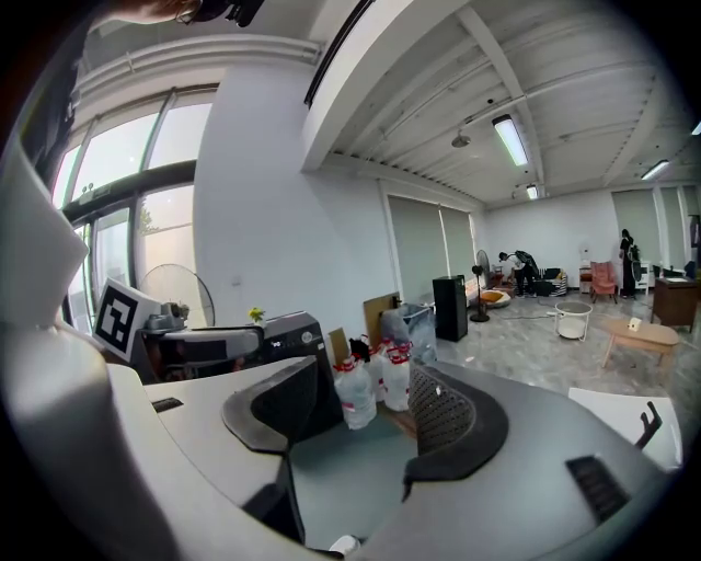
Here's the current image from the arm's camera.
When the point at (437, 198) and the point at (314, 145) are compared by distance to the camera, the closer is the point at (314, 145).
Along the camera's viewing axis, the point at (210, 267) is 1.25 meters out.
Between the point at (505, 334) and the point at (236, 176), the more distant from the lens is the point at (505, 334).
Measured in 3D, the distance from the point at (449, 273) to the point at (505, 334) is 1.78 meters.
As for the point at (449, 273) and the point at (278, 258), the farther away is the point at (449, 273).
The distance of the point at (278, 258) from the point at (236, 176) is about 1.00 meters.
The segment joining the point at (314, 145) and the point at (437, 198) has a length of 2.95 meters.
